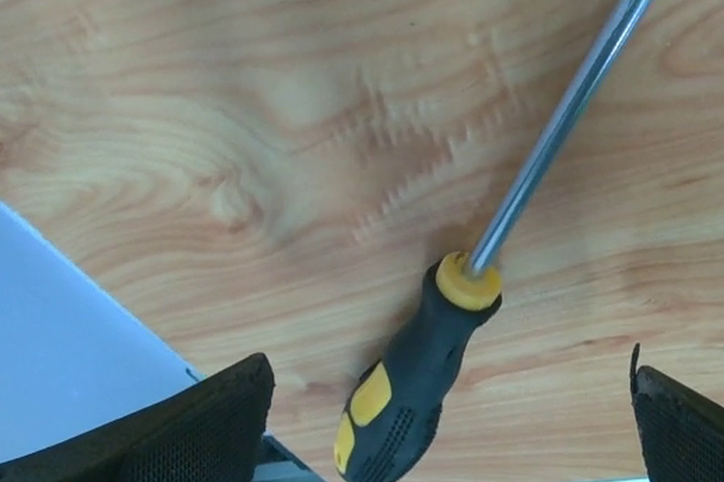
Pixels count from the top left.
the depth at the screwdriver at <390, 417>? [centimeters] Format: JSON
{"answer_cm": 17.9}

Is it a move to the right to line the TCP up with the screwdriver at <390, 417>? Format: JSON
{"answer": false}

